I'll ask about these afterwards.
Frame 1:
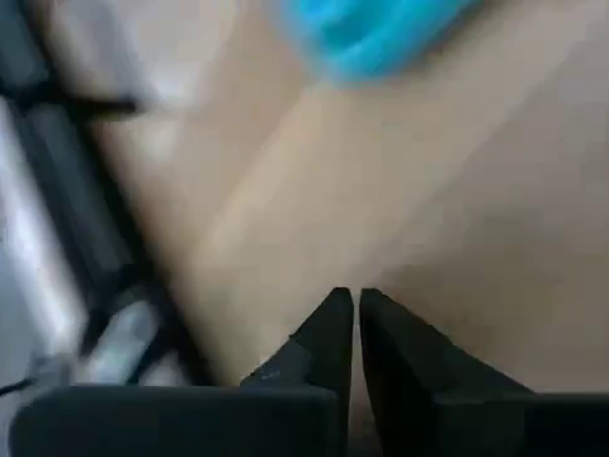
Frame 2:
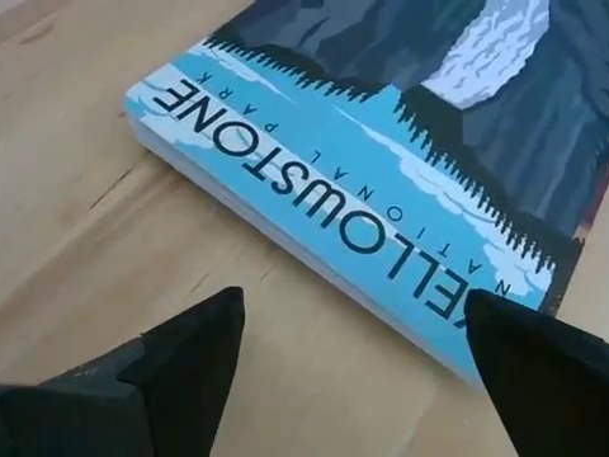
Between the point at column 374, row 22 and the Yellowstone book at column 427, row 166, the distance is 77 mm.
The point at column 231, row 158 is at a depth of 141 mm.
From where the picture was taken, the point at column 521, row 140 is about 163 mm away.
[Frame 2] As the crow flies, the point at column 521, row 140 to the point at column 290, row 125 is 92 mm.
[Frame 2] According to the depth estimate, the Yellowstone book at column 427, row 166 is 151 mm from the camera.
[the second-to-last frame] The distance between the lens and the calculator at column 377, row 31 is 95 mm.
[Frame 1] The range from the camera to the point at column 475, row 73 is 99 mm.
